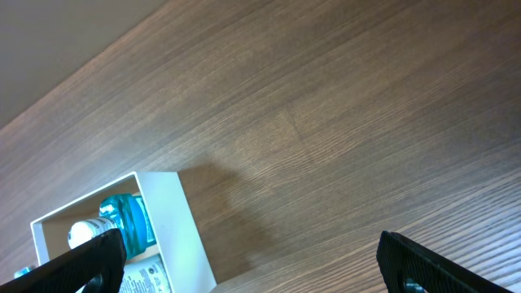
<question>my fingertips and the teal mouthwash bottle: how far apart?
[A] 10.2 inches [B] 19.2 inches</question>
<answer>[A] 10.2 inches</answer>
